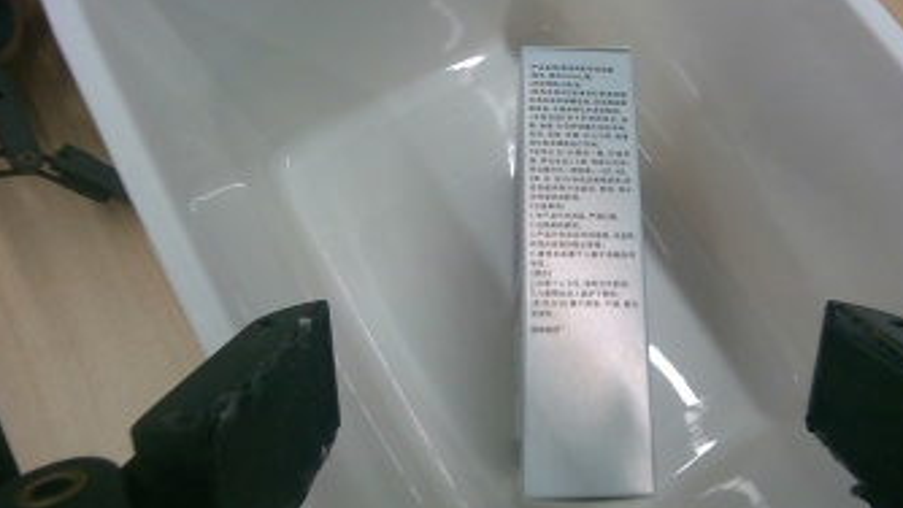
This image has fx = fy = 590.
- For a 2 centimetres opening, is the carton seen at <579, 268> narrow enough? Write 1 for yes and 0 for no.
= 0
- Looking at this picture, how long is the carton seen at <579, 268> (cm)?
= 13.4
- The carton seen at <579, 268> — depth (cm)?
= 16.7
